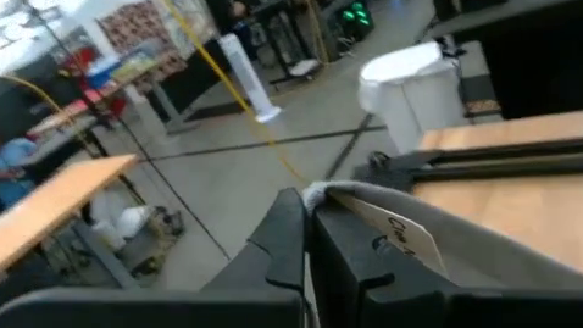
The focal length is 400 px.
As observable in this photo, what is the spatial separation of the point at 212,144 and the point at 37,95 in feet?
6.444

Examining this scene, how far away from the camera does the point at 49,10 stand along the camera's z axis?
377.3 cm

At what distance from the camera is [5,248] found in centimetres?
156.0

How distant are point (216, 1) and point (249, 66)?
984 mm

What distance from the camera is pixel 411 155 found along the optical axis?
2.628ft

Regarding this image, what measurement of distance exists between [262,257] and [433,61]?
6.100ft

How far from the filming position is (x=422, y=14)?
4670 millimetres

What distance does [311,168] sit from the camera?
2.824 metres

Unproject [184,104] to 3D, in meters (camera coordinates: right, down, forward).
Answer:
(-1.496, -0.837, 5.420)

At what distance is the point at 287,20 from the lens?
4.592 meters

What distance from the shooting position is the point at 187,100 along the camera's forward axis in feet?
17.847

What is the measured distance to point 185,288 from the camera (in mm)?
2326

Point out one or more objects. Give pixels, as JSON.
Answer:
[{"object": "white label", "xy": [395, 235]}]

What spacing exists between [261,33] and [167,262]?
3194 mm

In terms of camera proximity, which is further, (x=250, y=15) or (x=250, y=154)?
(x=250, y=15)

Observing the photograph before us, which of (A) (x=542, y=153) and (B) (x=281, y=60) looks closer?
(A) (x=542, y=153)

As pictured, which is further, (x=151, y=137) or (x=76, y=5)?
(x=151, y=137)

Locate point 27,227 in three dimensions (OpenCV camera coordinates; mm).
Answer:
(-1145, 275, 1652)
